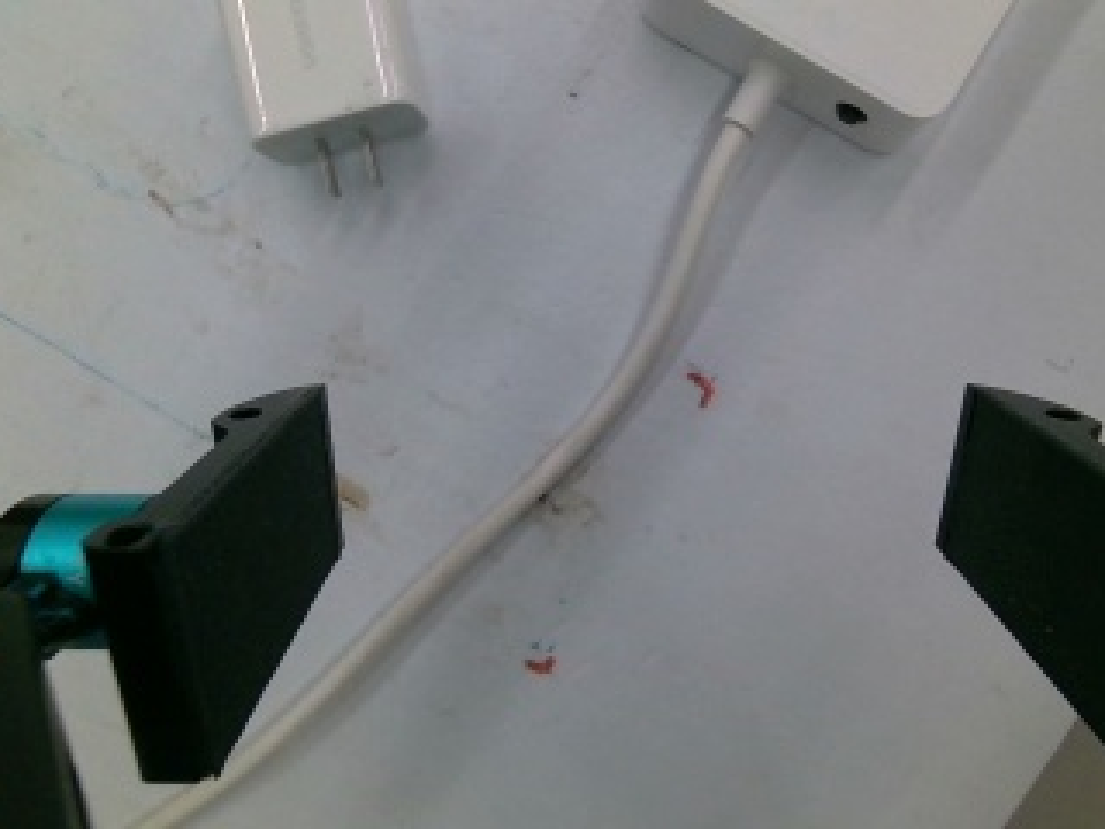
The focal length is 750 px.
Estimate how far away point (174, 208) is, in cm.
22.9
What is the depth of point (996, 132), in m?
0.212
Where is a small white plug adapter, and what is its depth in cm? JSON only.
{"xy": [322, 50], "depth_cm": 19.7}
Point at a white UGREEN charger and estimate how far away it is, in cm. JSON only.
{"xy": [875, 60], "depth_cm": 18.5}
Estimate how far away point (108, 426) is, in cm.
23.6
